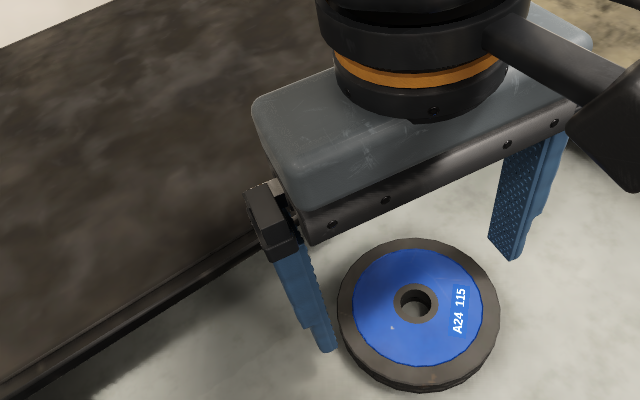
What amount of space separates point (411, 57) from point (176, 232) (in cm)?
23.6

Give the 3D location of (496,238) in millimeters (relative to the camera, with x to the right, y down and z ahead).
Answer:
(121, 26, 316)

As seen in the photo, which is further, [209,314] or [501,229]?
[209,314]

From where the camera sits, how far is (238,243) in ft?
1.023

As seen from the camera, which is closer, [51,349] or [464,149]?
[464,149]

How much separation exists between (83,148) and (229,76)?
0.474 feet

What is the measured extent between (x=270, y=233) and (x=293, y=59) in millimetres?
289

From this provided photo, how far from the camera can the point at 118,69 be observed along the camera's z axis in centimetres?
47.6

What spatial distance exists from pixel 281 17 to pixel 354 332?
0.340 metres

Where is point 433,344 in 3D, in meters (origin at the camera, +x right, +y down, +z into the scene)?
(0.076, 0.097, 0.308)

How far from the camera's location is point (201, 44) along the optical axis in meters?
0.482

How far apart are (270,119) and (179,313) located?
0.851 feet

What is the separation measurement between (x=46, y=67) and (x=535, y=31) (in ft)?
1.735

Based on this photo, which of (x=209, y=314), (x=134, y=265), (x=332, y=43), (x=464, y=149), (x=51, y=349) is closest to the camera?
(x=332, y=43)

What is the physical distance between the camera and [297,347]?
13.50 inches

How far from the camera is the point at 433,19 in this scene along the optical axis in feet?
0.433

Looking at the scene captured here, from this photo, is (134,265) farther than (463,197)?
No

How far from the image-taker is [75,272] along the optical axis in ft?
1.030

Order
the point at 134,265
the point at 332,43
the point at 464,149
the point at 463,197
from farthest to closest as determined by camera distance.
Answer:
the point at 463,197 → the point at 134,265 → the point at 464,149 → the point at 332,43

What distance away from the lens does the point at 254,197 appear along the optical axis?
197 millimetres

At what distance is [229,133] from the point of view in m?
0.382

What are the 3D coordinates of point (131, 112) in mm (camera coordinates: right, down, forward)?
(-174, -81, 423)

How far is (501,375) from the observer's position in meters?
0.308
